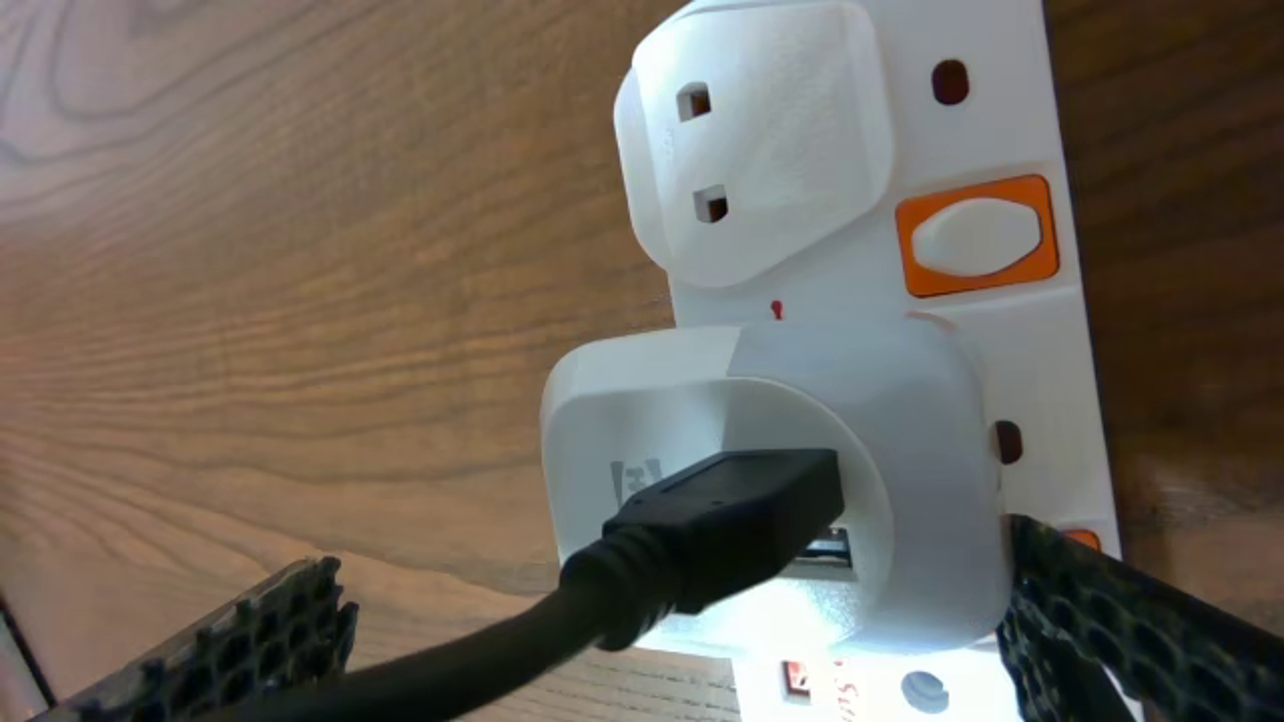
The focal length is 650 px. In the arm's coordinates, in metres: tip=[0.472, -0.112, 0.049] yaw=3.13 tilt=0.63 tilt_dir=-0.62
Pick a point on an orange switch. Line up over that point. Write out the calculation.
Orange switch: pixel (951, 219)
Spot straight below the gripper: (773, 497)
Offset right in the image ≈ 0.036 m
Offset up in the image ≈ 0.055 m
Image right, in the arm's axes = (cos(yaw), sin(yaw)) = (cos(3.13), sin(3.13)) = (-1.000, 0.012)
Image up, in the arm's axes = (-sin(yaw), cos(yaw)) = (-0.012, -1.000)
Move = offset right × image right + offset up × image up = 0.036 × (-1.000, 0.012) + 0.055 × (-0.012, -1.000) = (-0.037, -0.055) m
Target = tip + move = (0.472, -0.112) + (-0.037, -0.055) = (0.435, -0.167) m
Distance to move = √((-0.037)² + (-0.055)²) = 0.066 m
Lined up before the move (within 0.02 m)? 0.066 ≥ 0.02, so no
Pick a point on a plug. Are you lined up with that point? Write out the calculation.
Plug: pixel (751, 103)
Spot straight below the gripper: (773, 497)
Offset right in the image ≈ 0.006 m (as if seen from straight overhead; perspective puts the point's pixel left of the landing spot)
Offset up in the image ≈ 0.076 m
Image right, in the arm's axes = (cos(yaw), sin(yaw)) = (cos(3.13), sin(3.13)) = (-1.000, 0.012)
Image up, in the arm's axes = (-sin(yaw), cos(yaw)) = (-0.012, -1.000)
Move = offset right × image right + offset up × image up = 0.006 × (-1.000, 0.012) + 0.076 × (-0.012, -1.000) = (-0.007, -0.076) m
Target = tip + move = (0.472, -0.112) + (-0.007, -0.076) = (0.465, -0.188) m
Distance to move = √((-0.007)² + (-0.076)²) = 0.076 m
Lined up (within 0.02 m)? 0.076 ≥ 0.02, so no
